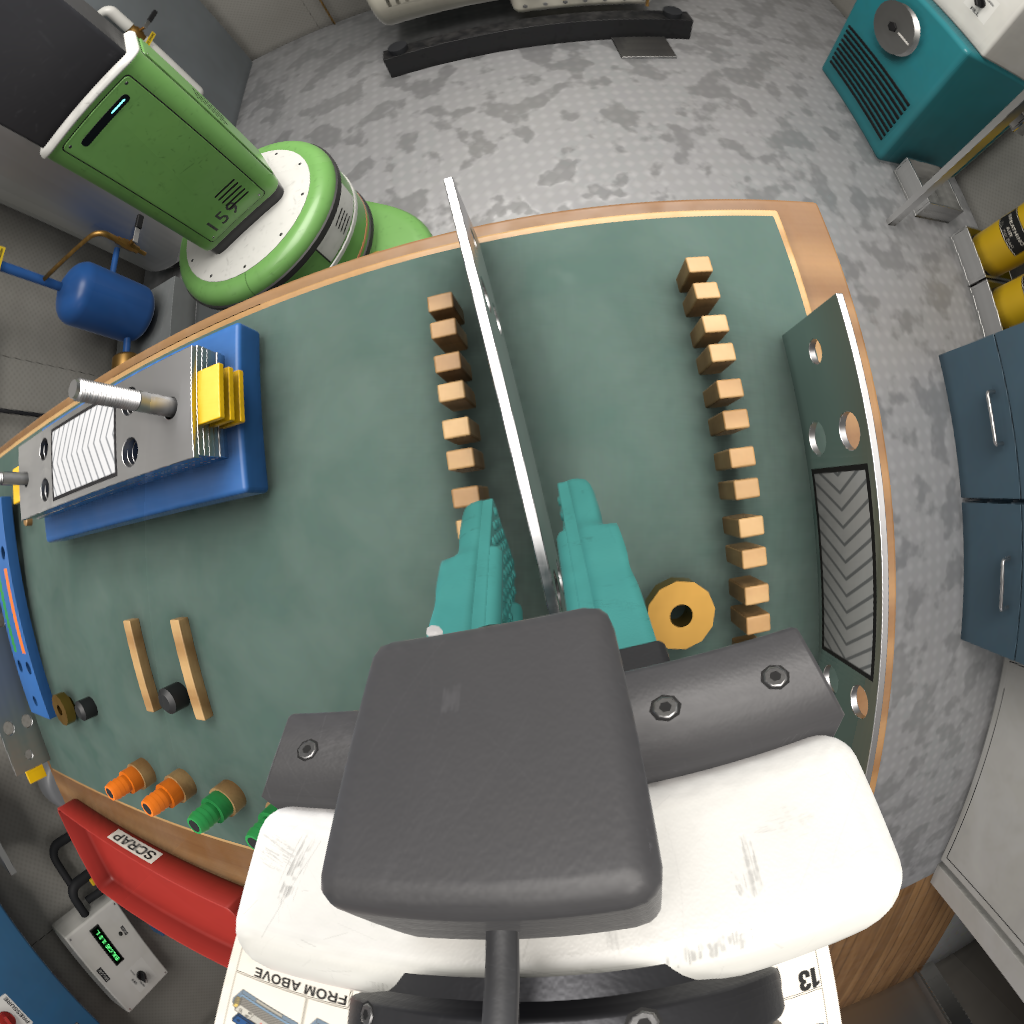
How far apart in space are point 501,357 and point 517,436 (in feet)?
0.114

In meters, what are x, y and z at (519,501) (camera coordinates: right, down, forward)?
(0.004, -0.005, 0.219)

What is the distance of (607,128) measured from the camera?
1051 mm

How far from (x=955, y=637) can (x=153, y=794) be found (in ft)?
5.964

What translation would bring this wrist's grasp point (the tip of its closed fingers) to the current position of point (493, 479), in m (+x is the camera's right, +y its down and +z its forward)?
(-0.016, -0.020, 0.062)

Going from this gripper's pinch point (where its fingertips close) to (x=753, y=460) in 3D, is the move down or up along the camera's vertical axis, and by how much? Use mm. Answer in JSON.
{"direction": "up", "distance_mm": 26}

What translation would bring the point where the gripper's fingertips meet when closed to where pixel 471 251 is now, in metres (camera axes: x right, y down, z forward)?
(-0.023, -0.104, 0.001)

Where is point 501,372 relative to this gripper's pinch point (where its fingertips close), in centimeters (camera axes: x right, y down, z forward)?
(-1.1, -5.3, 0.1)

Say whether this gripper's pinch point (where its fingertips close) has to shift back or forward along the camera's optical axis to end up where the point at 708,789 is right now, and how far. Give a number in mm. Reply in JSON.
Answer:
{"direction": "back", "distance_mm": 109}

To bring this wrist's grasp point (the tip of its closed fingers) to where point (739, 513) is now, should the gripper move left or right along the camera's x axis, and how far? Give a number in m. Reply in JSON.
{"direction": "right", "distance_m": 0.101}

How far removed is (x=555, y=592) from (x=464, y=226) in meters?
0.144

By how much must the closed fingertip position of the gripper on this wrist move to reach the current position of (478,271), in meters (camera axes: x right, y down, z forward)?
(-0.021, -0.098, 0.007)

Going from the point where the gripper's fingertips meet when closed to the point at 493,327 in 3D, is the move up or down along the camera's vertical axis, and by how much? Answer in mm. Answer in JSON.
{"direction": "up", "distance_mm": 74}

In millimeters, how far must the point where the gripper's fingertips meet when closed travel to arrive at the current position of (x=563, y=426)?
74

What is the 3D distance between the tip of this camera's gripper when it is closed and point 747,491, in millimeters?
96

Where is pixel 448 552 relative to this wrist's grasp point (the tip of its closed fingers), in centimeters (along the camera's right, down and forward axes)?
(-3.8, 1.5, 6.6)

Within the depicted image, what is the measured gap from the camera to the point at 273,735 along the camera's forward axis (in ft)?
0.800

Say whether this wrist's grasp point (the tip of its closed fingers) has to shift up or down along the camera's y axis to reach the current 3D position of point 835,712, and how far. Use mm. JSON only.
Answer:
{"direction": "down", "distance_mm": 24}

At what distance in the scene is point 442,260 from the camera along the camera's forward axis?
0.720ft

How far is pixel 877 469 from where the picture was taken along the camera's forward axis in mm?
141
